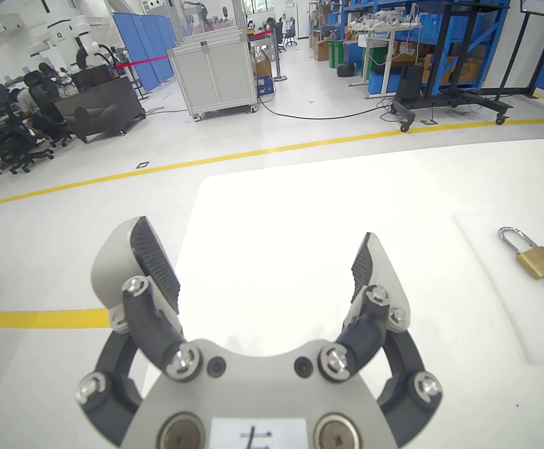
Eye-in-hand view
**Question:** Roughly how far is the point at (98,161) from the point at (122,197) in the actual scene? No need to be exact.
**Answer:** Somewhere around 1.2 metres.

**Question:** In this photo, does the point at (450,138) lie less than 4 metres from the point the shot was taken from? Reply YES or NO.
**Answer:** YES

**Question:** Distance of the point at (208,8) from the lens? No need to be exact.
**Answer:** I'd estimate 2.2 metres.

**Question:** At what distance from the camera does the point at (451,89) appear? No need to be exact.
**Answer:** 2.0 metres, roughly.

